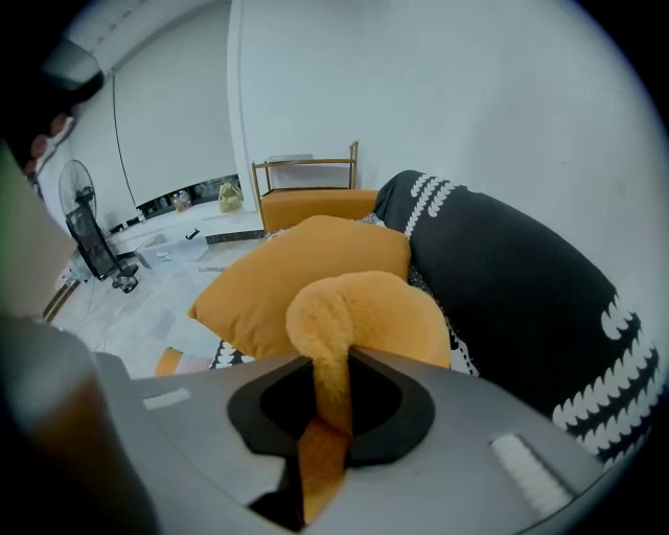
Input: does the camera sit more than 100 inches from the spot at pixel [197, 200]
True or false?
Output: False.
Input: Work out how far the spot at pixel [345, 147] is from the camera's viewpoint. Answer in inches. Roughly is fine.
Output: 42 inches.
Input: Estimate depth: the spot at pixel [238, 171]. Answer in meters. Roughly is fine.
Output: 1.09 meters.
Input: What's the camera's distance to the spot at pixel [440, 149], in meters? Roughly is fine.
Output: 0.40 meters.
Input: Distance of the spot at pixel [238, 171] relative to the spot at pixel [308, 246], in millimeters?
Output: 1263 millimeters.
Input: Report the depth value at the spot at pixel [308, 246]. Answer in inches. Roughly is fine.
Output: 14 inches.
